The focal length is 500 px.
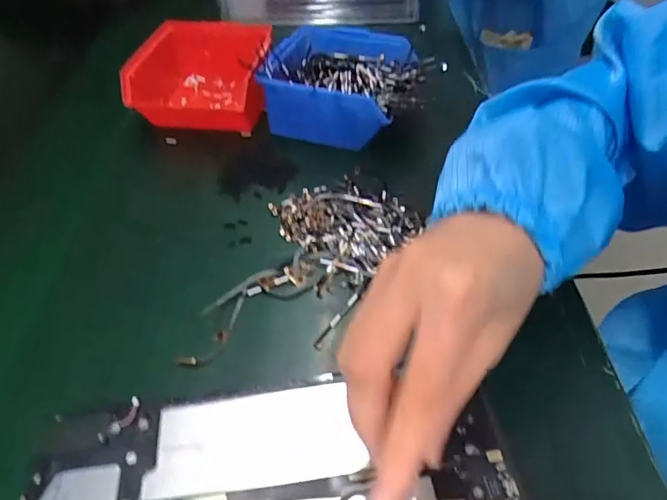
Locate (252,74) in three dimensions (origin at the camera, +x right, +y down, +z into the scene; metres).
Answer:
(-0.076, -0.164, 0.464)

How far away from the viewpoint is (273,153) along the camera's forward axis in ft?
1.615

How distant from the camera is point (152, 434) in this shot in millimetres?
267

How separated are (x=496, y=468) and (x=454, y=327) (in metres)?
0.111

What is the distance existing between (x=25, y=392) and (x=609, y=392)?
1.238 ft

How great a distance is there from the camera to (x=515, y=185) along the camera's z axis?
0.227m

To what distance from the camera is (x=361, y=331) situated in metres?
0.196

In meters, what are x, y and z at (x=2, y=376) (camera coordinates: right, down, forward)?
(-0.226, 0.086, 0.339)

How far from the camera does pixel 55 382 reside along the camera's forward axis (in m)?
0.340

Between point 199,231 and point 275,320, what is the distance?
4.54 inches

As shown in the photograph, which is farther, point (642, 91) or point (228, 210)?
point (228, 210)

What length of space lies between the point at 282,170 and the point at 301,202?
2.52 inches

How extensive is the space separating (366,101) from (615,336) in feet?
0.957

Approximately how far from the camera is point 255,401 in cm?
27.9

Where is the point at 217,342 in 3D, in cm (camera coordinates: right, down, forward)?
(-7.8, 6.3, 33.6)

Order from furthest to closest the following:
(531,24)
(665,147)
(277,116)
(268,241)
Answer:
1. (531,24)
2. (277,116)
3. (268,241)
4. (665,147)

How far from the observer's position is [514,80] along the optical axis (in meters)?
0.843

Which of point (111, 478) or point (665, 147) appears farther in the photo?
point (665, 147)

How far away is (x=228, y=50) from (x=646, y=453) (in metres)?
0.518

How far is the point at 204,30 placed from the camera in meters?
0.541

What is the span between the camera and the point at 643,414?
0.297 m

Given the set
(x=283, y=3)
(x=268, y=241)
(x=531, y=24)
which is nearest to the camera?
(x=268, y=241)

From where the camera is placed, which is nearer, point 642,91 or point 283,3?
point 642,91
